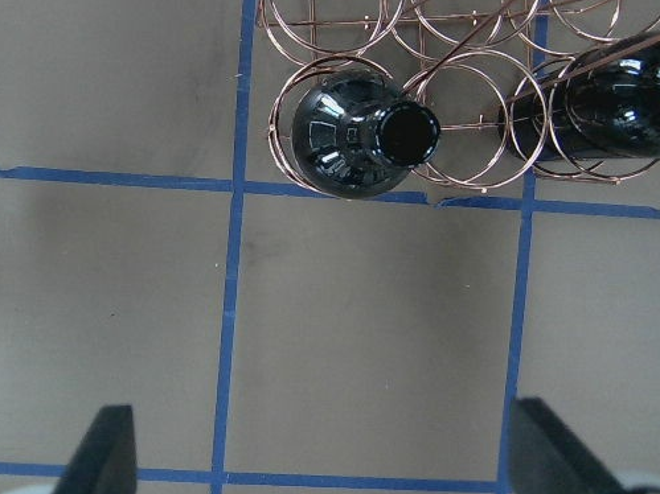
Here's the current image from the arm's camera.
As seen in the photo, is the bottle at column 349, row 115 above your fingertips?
Yes.

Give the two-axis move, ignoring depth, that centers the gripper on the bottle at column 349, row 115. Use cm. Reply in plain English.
Approximately 2.6 centimeters right and 8.1 centimeters up.

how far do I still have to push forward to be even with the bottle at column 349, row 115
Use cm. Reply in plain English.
About 15.1 centimeters along the axis.

